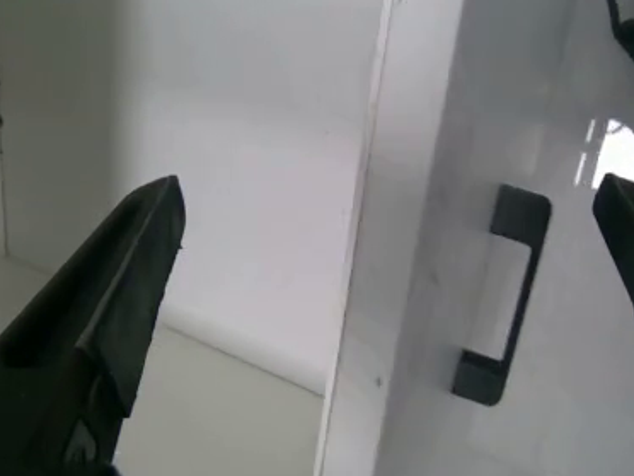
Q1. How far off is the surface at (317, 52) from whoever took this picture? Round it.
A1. 31 centimetres

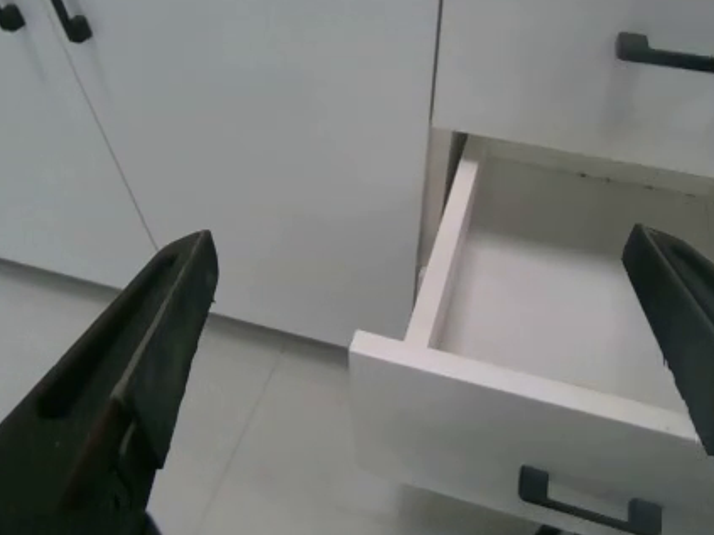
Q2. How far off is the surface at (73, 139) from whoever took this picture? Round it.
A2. 65 centimetres

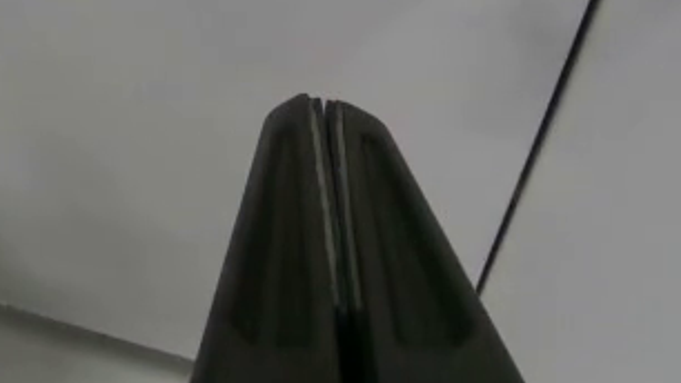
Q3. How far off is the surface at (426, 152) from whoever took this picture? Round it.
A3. 35 centimetres

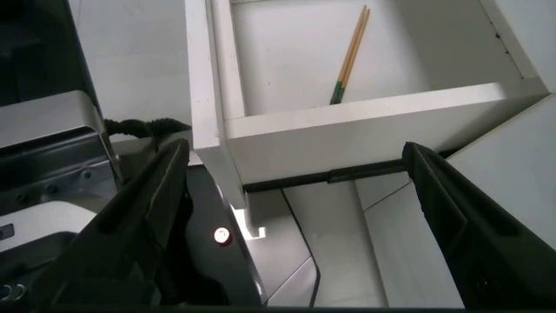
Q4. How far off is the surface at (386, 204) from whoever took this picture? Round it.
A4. 46 centimetres

